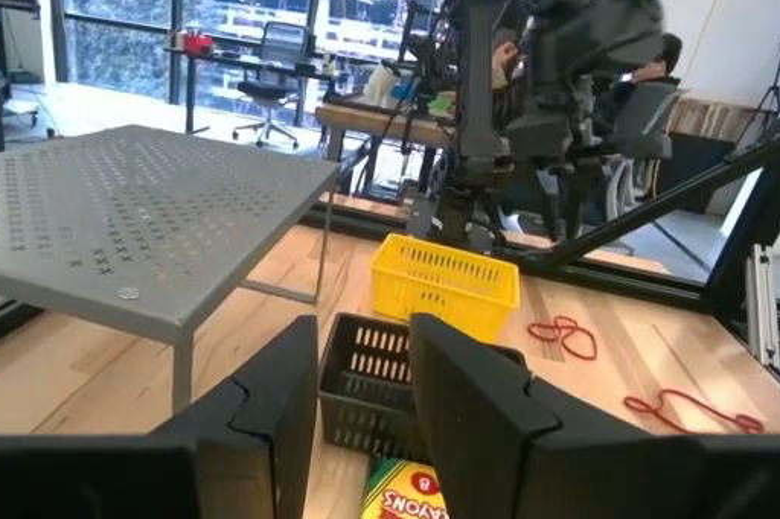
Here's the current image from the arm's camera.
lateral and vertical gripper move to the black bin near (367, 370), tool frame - 2.6 cm right and 18.6 cm down
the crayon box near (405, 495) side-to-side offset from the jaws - 4.0 cm right
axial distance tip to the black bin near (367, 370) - 26.6 cm
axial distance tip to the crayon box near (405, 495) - 14.1 cm
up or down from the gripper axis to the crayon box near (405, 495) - down
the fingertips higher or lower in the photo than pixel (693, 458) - higher
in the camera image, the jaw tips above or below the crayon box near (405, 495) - above
